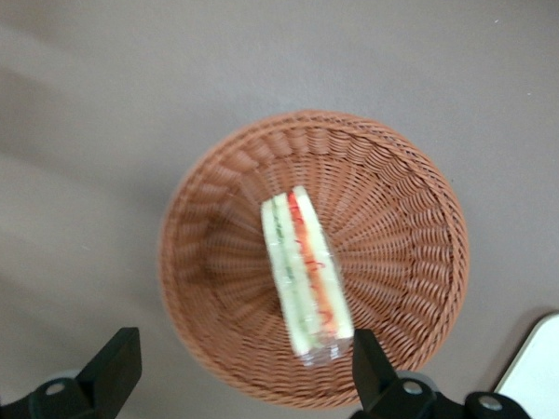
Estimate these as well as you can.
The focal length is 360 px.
The Euclidean distance from the surface at x=61, y=248 to the basket at x=209, y=260 measures 0.170 m.
From the surface at x=503, y=128 to the surface at x=24, y=192 it is 0.511 m.
The distance from the camera to the basket at x=209, y=260 is 0.382 m.
